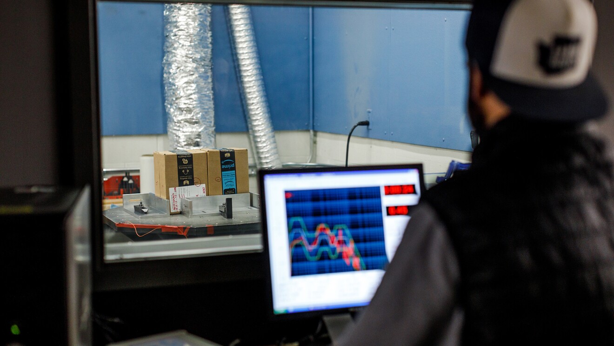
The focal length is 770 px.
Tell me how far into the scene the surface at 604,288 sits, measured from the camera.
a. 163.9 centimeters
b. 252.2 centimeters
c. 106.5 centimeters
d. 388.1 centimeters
b. 252.2 centimeters
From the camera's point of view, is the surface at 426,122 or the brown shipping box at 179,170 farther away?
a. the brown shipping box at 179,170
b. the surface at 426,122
b. the surface at 426,122
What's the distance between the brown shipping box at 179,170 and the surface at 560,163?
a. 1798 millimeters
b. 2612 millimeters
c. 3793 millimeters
b. 2612 millimeters
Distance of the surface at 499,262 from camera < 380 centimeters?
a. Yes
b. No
a. Yes
